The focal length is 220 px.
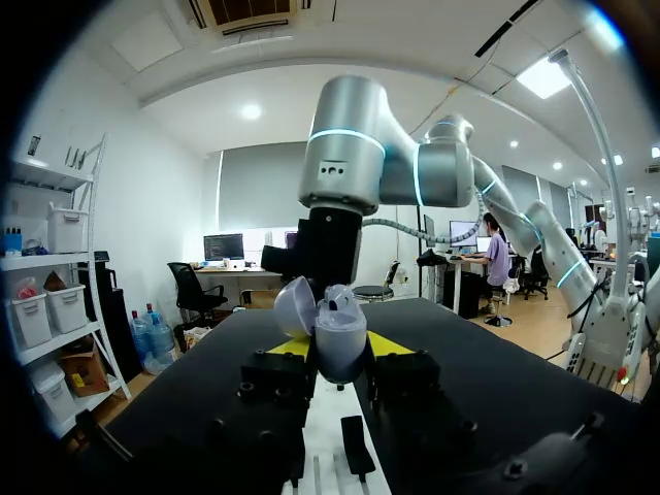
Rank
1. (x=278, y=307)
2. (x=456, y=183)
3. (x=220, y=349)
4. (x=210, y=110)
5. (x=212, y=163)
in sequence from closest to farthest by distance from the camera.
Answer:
(x=278, y=307) < (x=456, y=183) < (x=220, y=349) < (x=210, y=110) < (x=212, y=163)

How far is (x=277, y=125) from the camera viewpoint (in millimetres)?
2268

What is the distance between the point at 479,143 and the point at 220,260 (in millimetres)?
3951

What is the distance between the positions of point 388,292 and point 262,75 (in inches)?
86.64

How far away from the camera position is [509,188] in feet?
9.50

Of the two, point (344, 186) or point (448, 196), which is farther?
point (448, 196)

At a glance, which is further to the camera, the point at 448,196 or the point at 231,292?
the point at 231,292

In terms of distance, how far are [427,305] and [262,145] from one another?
9.893 ft

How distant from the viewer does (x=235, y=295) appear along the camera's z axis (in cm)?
245.2

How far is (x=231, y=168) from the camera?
269.4cm

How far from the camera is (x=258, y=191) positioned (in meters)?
2.71

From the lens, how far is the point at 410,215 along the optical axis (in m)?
2.77

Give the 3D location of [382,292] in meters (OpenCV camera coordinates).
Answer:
(0.329, 0.318, 1.662)

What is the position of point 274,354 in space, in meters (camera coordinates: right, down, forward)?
(-0.028, 0.044, 0.084)

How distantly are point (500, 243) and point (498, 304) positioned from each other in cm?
91.1

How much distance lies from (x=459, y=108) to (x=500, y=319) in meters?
2.34

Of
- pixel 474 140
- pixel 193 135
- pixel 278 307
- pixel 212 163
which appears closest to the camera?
pixel 278 307

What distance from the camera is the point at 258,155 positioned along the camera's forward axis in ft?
8.90

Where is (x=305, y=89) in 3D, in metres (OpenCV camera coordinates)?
(-0.332, -1.573, 1.654)

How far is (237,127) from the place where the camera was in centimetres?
213.5

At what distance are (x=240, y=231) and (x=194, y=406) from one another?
9.136 feet

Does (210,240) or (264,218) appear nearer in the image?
(210,240)

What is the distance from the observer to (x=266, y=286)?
2.46 m
